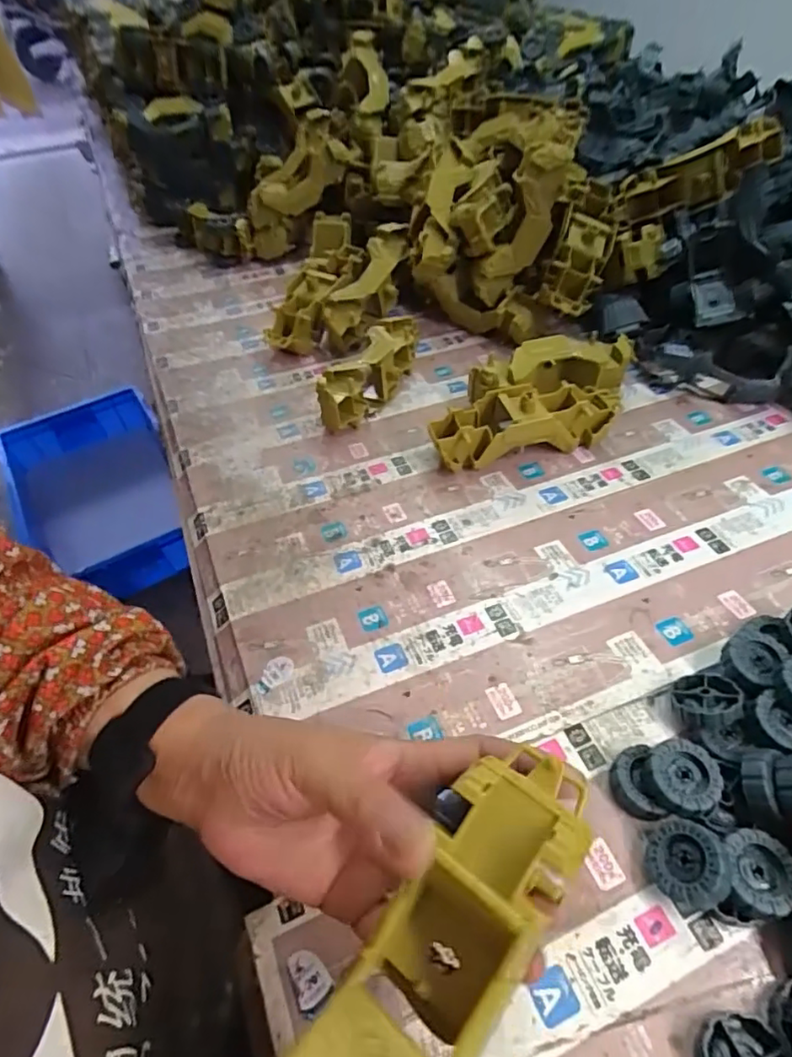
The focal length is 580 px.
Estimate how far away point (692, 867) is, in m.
0.291
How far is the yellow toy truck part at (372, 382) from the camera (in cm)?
60.8
